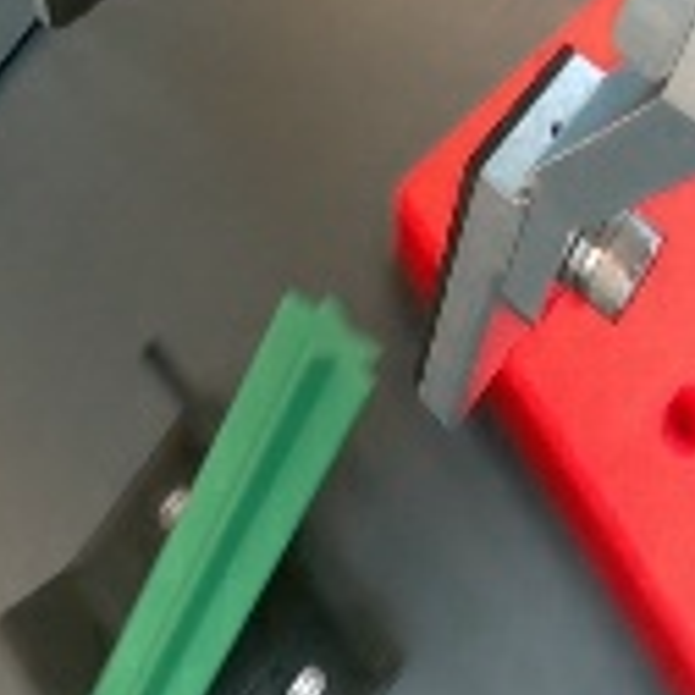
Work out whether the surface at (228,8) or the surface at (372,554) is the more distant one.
The surface at (228,8)
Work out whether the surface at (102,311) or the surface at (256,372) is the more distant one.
The surface at (102,311)
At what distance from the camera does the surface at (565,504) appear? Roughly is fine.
14 inches
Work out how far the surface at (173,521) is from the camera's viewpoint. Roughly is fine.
14 inches
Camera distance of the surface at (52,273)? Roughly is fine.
15 inches
